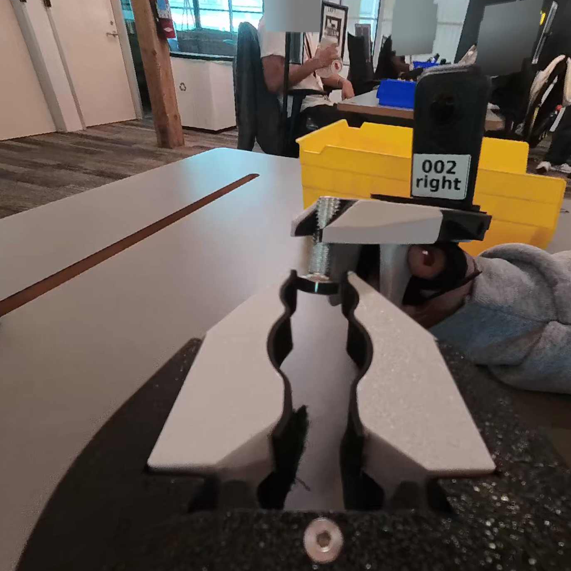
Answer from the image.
* **the surface at (367, 175) depth (from camera):** 378 mm.
* **Distance (the surface at (367, 175), the surface at (238, 247)):** 166 mm.
* **the surface at (196, 260) distance from lens:** 367 mm.
* **the surface at (488, 479) camera distance:** 56 mm.
* **the surface at (488, 479) → the surface at (287, 387) length:** 45 mm.
